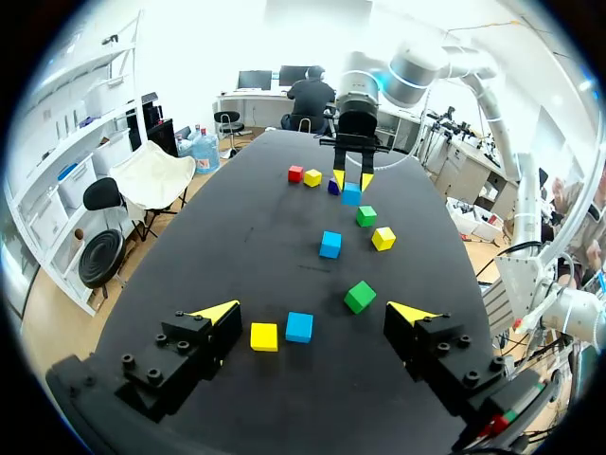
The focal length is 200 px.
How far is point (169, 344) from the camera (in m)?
0.056
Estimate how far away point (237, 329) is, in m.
0.096
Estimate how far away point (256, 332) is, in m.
0.207
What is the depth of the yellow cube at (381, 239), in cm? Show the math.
Actual size ≈ 4.3 cm
Edge pixels: (372, 242), (394, 235)
Apparent size = √((394 - 372)² + (242 - 235)²) = 23 px
Depth = focal length · actual size / apparent size = 200 · 4.3 / 23 = 37.4 cm
